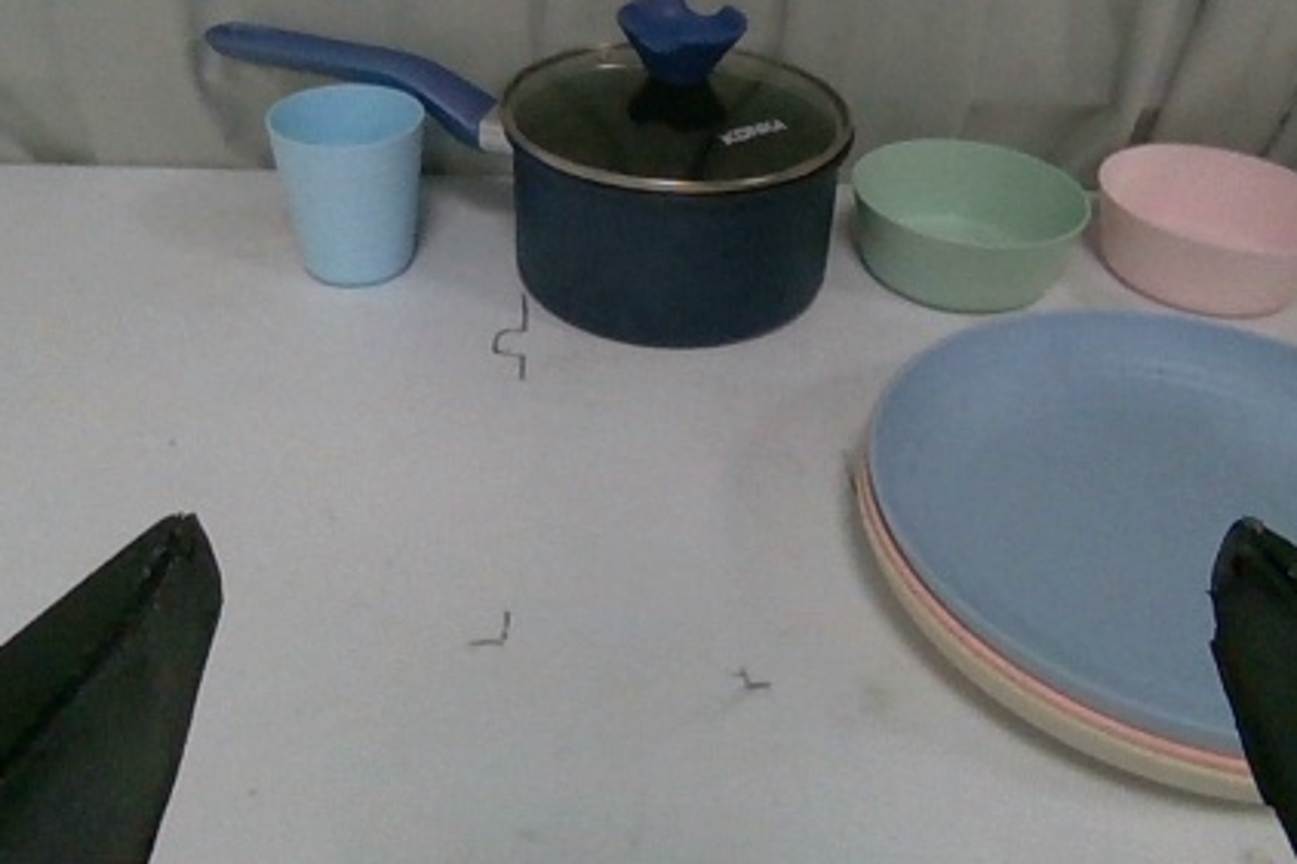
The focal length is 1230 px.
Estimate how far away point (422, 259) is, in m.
0.642
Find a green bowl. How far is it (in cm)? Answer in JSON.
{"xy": [935, 198], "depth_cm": 67.7}
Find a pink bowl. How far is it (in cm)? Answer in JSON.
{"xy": [1230, 265], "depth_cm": 59.7}
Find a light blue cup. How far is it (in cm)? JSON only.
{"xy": [348, 136], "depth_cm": 62.8}
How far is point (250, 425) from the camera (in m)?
0.522
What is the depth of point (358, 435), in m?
0.517
